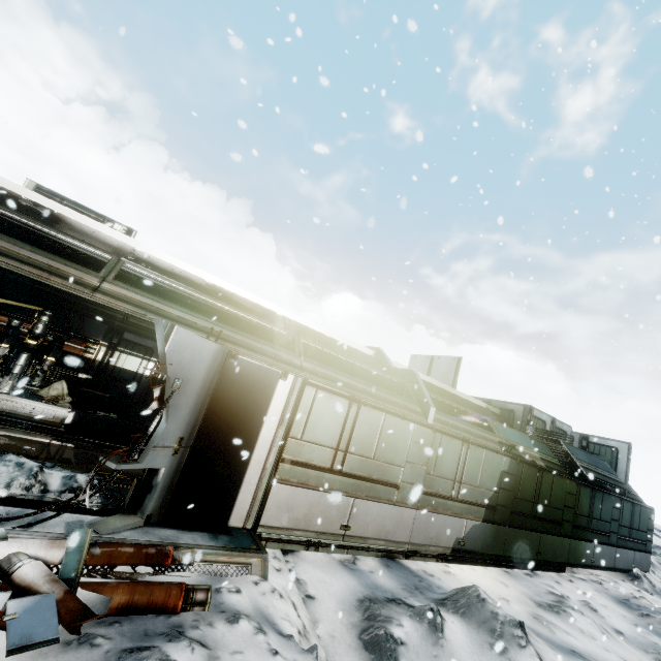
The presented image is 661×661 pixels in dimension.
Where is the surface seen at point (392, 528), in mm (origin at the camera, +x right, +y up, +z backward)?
(1325, -4194, -7008)

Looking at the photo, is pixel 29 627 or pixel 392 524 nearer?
pixel 29 627

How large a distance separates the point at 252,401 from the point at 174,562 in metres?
2.39

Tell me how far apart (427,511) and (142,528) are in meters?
5.81

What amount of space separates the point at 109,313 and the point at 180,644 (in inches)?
406

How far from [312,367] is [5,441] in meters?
6.73

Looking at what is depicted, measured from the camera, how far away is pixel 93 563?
12.1ft

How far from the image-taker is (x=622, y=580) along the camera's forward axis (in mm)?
12203

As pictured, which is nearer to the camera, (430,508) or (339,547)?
(339,547)

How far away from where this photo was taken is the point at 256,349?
6.14 meters

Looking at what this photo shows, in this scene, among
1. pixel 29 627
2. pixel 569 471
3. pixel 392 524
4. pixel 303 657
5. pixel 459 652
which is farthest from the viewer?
pixel 569 471

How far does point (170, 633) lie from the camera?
3.00 m

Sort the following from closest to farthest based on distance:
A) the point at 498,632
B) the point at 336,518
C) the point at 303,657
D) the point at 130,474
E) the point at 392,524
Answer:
the point at 303,657 < the point at 498,632 < the point at 336,518 < the point at 392,524 < the point at 130,474

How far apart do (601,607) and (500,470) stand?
4.34 m

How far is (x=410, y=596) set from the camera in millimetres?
5566

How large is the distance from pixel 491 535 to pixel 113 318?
1285cm

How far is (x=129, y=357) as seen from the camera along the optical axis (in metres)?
11.9

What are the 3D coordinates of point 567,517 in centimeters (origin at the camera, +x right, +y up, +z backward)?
(761, -602, -1062)

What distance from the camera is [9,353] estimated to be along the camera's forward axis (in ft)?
30.9

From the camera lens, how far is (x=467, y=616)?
5.05m

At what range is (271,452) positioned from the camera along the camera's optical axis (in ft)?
19.3

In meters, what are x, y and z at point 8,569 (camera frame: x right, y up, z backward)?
(-3.13, -2.33, -3.22)

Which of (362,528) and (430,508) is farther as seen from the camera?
(430,508)
